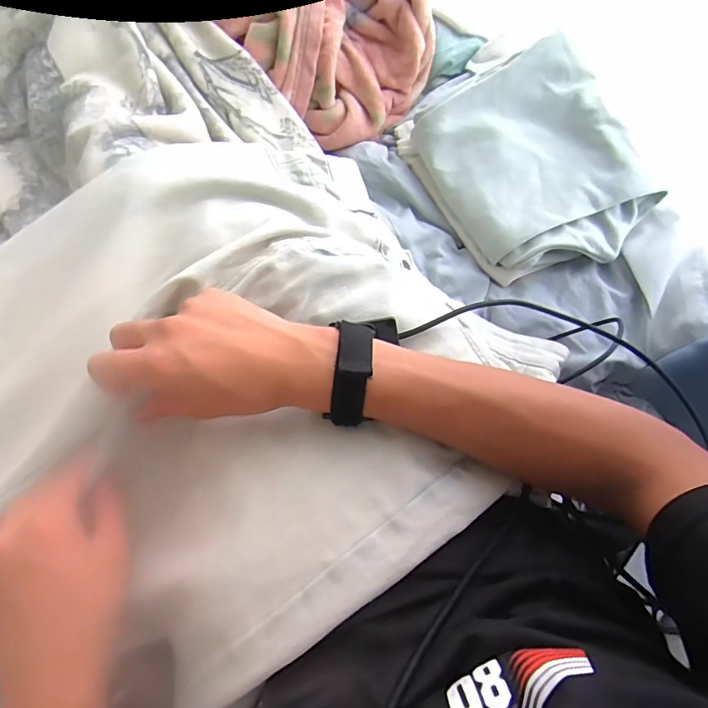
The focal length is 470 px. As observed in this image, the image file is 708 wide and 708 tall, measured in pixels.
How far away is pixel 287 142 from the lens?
0.57 metres

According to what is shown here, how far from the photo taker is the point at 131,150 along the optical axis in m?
0.47

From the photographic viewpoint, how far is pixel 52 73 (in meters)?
0.54

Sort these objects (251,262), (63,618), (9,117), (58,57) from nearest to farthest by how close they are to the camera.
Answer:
(63,618) < (251,262) < (58,57) < (9,117)

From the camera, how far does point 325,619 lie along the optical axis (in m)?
0.27

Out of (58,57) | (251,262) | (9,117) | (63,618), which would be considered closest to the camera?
(63,618)

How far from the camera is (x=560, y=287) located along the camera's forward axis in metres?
0.56

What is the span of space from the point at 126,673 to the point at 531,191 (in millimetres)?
588

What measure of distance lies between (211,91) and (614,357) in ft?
1.84

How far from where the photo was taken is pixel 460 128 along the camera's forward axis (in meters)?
0.57

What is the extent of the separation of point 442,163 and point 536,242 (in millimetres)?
151

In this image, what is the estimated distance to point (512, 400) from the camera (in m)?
0.29

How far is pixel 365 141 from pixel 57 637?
0.61 m

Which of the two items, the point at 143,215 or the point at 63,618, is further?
the point at 143,215

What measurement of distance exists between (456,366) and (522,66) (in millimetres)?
460

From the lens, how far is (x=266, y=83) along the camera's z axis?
566mm

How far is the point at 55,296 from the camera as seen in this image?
413mm

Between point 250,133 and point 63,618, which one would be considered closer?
point 63,618

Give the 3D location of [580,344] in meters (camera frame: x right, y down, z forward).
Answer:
(0.259, -0.011, 0.537)

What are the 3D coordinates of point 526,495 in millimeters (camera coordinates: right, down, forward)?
(127, 103, 344)

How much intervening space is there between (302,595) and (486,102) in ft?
1.89

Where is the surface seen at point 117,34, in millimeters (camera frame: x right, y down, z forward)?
(-270, -365, 537)
